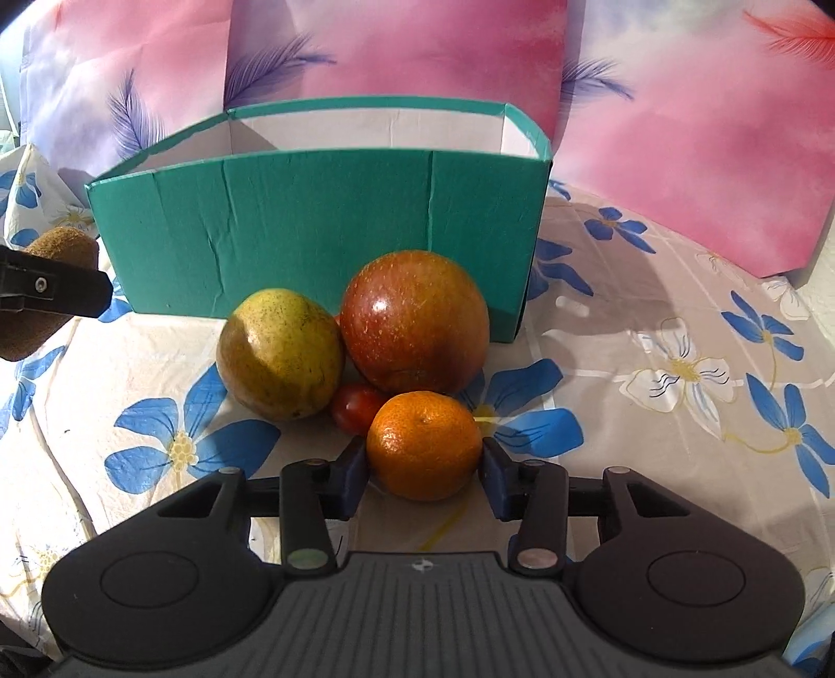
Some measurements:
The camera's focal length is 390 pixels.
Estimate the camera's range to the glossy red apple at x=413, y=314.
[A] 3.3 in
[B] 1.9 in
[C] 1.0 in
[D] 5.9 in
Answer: D
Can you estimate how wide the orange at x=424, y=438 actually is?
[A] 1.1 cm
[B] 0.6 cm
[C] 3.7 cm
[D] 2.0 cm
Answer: C
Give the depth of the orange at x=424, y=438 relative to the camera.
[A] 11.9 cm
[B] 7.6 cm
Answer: A
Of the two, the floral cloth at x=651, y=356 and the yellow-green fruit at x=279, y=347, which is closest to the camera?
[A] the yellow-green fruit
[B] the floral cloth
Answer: A
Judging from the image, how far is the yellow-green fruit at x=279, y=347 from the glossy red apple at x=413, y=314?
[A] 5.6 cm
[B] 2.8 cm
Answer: A
